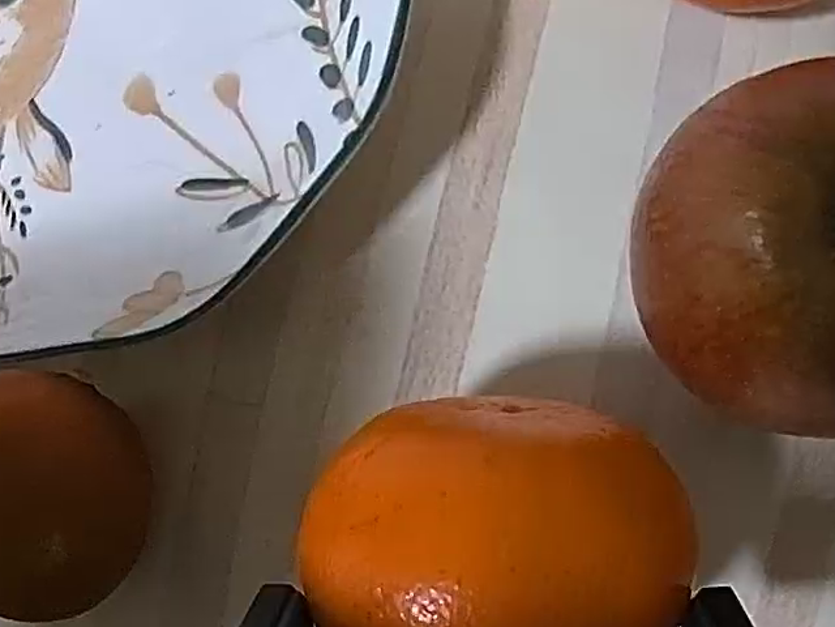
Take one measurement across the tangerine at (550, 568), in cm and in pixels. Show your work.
Real span ~ 5.6 cm
Endpoints: (298, 568), (694, 568)
Span in the image = 694 - 298 = 396 px
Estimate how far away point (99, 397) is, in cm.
15.8
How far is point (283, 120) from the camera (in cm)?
16.8
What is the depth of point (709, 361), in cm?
11.4
